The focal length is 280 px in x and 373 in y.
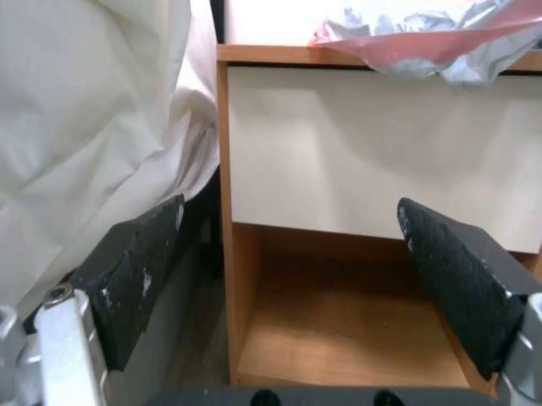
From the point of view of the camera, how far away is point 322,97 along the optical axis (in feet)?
0.973

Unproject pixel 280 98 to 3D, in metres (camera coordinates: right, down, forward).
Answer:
(0.011, -0.087, 0.306)

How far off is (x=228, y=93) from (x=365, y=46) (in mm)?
157

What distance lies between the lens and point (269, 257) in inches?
27.82

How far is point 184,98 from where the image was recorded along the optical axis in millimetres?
360

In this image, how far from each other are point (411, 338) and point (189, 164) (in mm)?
470

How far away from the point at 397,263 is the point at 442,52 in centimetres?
54.5

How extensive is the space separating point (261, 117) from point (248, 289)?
27.7cm

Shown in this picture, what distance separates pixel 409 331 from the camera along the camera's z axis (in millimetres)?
533

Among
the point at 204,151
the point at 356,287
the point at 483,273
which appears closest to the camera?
the point at 483,273

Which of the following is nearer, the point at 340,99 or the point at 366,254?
the point at 340,99

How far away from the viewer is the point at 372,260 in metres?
0.698

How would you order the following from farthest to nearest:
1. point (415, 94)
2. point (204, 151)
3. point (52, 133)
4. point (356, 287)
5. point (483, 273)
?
point (356, 287) > point (204, 151) > point (415, 94) > point (52, 133) > point (483, 273)

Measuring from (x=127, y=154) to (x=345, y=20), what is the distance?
0.209m

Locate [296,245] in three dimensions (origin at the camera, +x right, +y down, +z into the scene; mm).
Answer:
(66, 84, 722)

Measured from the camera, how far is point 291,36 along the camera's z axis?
0.581m

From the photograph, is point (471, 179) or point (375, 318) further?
point (375, 318)

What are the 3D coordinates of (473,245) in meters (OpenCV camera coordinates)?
(0.064, 0.010, 0.086)

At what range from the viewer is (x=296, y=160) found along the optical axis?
31.8cm

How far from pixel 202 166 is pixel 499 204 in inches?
15.27

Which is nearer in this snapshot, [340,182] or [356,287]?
[340,182]

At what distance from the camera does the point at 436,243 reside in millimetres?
98

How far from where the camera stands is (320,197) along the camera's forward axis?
326mm
